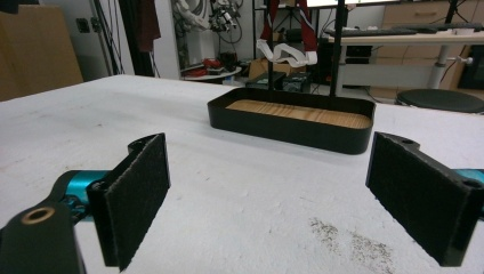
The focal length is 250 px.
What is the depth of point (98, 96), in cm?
49.8
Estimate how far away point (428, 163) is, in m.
0.07
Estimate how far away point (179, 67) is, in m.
2.79
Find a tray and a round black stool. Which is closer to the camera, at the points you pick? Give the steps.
Tray: at (320, 115), depth ≈ 32.6 cm
Round black stool: at (436, 99), depth ≈ 102.5 cm
Comparison: 32.6 < 102.5
Closer to the camera: tray
